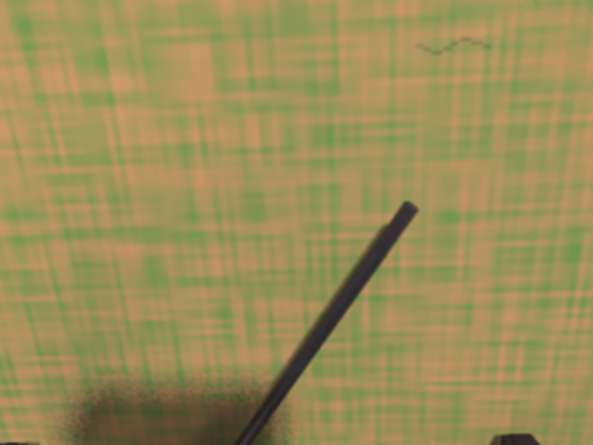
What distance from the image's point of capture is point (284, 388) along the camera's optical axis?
0.381 feet

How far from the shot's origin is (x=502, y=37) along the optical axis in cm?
10.3

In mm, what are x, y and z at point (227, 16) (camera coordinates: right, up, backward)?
(-12, 36, -105)

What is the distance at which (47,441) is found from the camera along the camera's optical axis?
0.140 meters

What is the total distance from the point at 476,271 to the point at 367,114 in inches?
1.56

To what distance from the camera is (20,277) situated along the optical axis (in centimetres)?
12.5

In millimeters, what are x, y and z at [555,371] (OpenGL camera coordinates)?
(57, -33, -124)

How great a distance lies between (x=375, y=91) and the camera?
4.22 inches

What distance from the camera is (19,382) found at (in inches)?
5.30

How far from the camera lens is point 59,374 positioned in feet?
0.437

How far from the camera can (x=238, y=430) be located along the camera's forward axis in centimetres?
13.5

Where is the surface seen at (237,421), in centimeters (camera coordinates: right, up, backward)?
(-1.4, -4.8, -13.4)

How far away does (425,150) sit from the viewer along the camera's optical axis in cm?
11.0
